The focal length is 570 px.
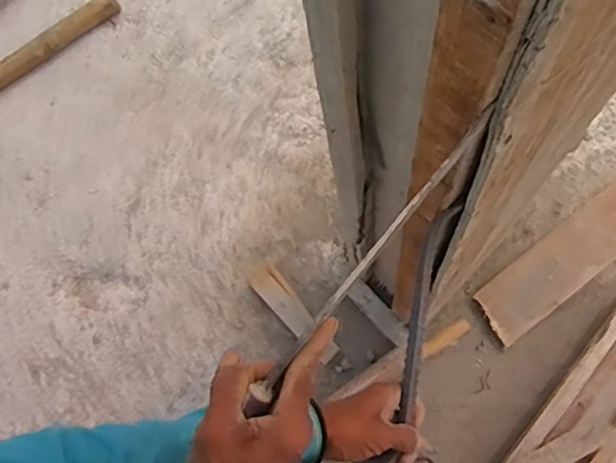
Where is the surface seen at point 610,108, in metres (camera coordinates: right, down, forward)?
(0.864, -0.352, 1.631)

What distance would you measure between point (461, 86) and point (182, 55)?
5.345 feet

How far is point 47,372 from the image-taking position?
1.629 meters

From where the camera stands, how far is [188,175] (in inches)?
67.60

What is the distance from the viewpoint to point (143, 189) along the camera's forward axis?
172.3 centimetres

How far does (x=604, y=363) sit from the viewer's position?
1.341 m

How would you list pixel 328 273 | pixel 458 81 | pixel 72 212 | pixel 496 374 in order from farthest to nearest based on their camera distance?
pixel 72 212 > pixel 328 273 > pixel 496 374 > pixel 458 81

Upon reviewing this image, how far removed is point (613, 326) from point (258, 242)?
923 mm

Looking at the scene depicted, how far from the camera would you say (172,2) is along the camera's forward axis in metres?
1.939

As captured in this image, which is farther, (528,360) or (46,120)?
(46,120)

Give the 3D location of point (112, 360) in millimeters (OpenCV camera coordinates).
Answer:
(-549, 362, 1601)

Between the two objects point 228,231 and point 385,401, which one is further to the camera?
point 228,231

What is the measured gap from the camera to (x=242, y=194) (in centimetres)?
166.8

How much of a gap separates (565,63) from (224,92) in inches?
58.68

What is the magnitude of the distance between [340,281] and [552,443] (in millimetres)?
615

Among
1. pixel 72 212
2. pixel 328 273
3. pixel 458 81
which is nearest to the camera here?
pixel 458 81

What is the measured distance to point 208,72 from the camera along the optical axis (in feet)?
5.983

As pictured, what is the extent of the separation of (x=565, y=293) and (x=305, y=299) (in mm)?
677

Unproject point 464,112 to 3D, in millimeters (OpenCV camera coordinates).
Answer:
(116, -88, 424)

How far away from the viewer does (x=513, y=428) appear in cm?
140.3

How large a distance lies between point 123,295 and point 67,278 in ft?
0.653

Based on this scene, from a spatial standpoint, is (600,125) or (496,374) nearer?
(496,374)

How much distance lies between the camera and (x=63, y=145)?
1821 mm
